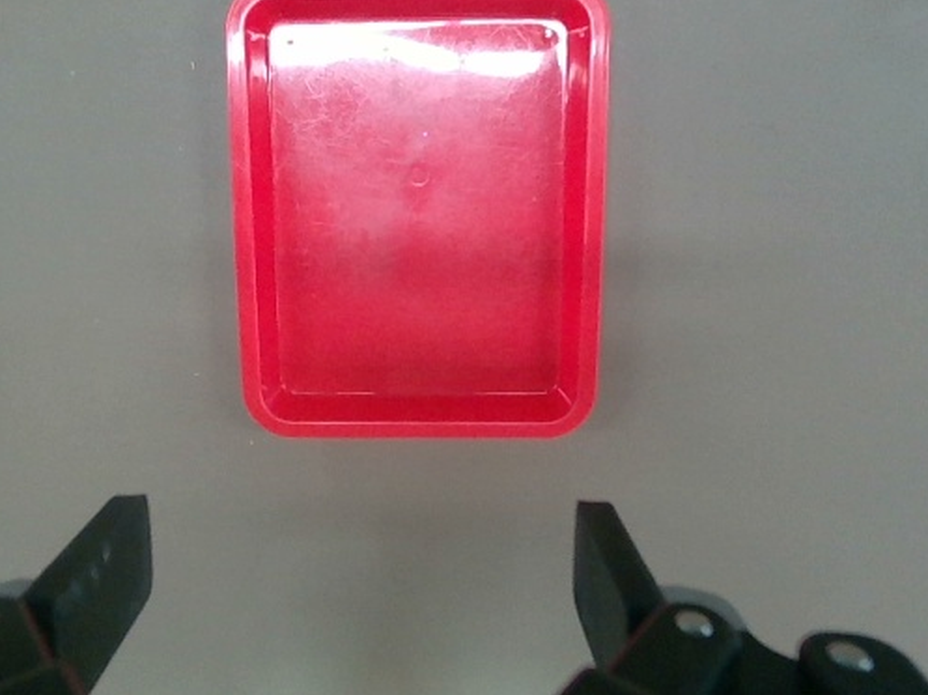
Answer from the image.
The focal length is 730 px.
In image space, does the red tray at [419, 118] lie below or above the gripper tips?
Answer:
above
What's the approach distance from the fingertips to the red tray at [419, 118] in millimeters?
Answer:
383
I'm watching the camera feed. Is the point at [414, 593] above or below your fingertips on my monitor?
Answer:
below
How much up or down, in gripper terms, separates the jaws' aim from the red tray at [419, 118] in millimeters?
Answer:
115 up
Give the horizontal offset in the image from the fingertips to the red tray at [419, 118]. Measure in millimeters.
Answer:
16 to the right
